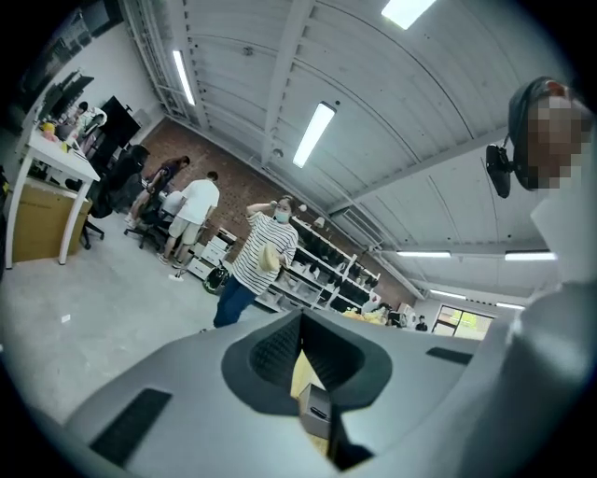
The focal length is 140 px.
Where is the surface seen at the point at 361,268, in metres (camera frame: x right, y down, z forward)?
(1.461, 0.638, 3.073)

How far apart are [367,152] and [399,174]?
21.17 inches

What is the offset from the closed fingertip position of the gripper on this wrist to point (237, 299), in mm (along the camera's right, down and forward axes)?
(-508, 426, 946)

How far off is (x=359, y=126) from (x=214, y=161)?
10.292 ft

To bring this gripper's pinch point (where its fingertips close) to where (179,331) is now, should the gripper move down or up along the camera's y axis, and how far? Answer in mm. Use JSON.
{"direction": "down", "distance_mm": 740}

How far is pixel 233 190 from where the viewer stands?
115.30 inches

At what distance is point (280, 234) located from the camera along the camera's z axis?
1144 millimetres

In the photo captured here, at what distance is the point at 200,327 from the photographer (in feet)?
3.672

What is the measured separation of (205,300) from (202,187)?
159.3 centimetres

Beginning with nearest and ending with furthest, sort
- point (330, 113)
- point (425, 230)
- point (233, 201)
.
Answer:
point (330, 113) → point (425, 230) → point (233, 201)

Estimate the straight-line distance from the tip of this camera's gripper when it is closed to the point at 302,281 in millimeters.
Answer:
2620

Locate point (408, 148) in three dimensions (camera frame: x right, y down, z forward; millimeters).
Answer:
(1300, -1093, 1242)

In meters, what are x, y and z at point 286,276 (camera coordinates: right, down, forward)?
(-0.215, 0.669, 2.569)

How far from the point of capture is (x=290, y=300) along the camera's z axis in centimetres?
255.9

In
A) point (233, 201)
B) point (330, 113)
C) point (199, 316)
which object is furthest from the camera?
point (233, 201)

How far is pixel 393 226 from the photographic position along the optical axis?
2746 mm

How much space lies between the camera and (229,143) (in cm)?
284.2

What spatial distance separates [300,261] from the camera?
2.801 m

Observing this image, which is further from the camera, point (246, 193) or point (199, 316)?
point (246, 193)

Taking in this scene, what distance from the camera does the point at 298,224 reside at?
2689 mm

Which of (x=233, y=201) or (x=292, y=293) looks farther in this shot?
(x=233, y=201)

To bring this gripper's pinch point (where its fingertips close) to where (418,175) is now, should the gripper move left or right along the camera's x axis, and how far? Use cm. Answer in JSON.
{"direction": "right", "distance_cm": 144.2}

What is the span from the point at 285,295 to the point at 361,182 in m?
2.494

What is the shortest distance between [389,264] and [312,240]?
2637 millimetres

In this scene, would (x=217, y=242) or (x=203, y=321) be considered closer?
(x=203, y=321)

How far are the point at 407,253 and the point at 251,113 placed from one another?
13.371 feet

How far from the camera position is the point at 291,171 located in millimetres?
3087
